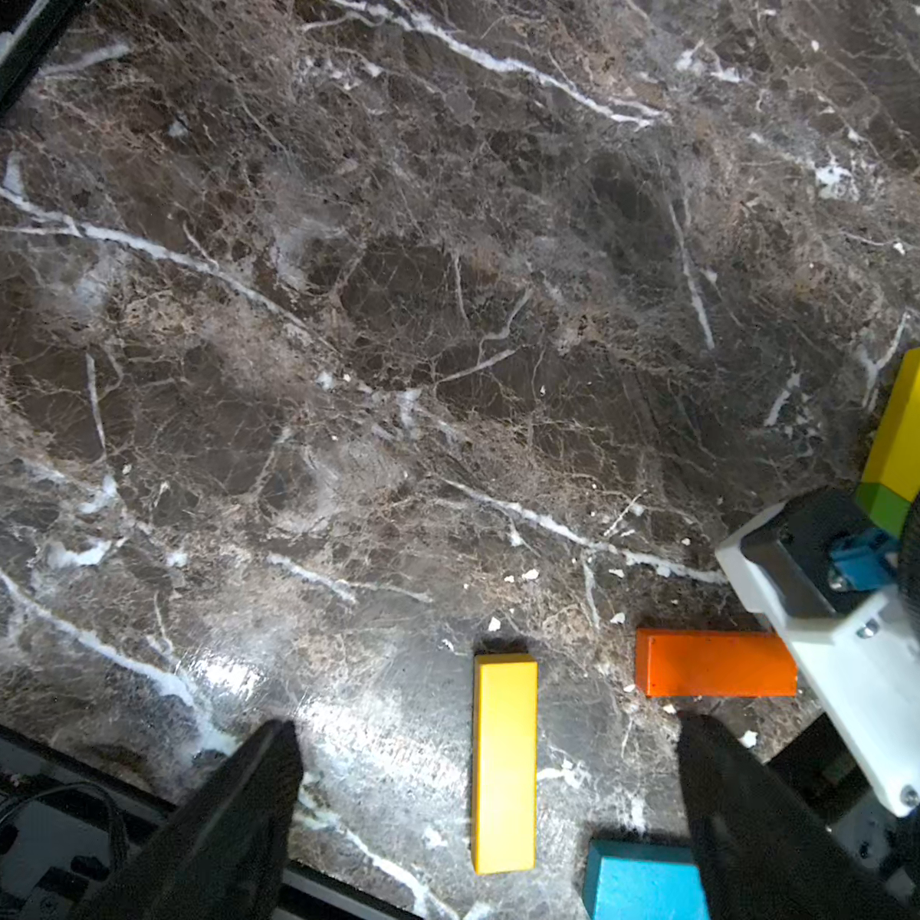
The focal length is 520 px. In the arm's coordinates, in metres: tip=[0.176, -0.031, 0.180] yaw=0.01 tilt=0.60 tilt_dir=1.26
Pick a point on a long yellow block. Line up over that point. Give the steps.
Long yellow block: pixel (504, 763)
Where the gripper would land: (410, 588)
Error right in the image ~ 0.044 m
Error up in the image ~ -0.077 m
Image right, in the arm's axes = (cos(yaw), sin(yaw)) = (cos(0.01), sin(0.01)) = (1.000, 0.010)
Image up, in the arm's axes = (-sin(yaw), cos(yaw)) = (-0.010, 1.000)
Move = error right * image right + error up * image up = 0.044 * (1.000, 0.010) + (-0.077) * (-0.010, 1.000) = (0.045, -0.077) m
New position = tip + move = (0.176, -0.031) + (0.045, -0.077) = (0.221, -0.108) m
Length of the move = sqrt(0.045**2 + (-0.077)**2) = 0.089 m
Lined up before the move (within 0.02 m)? 0.089 >= 0.02, so no
